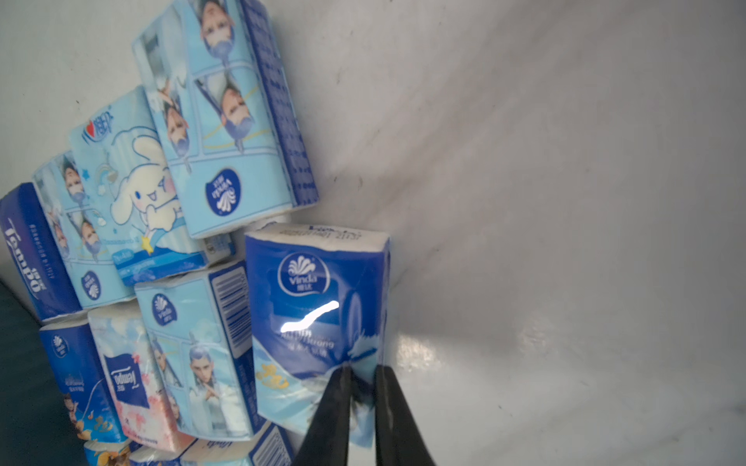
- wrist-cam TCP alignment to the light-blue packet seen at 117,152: left 4.0 inches and up 2.6 inches
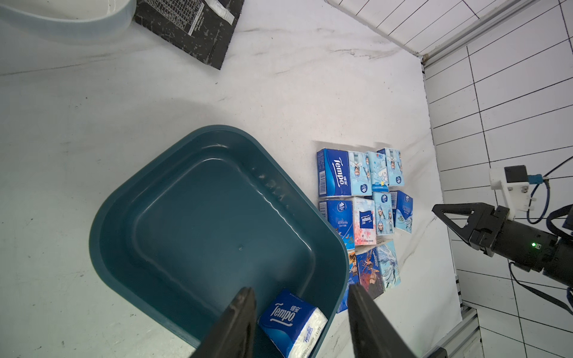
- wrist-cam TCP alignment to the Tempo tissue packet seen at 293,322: left 0.1 inches and down 5.3 inches
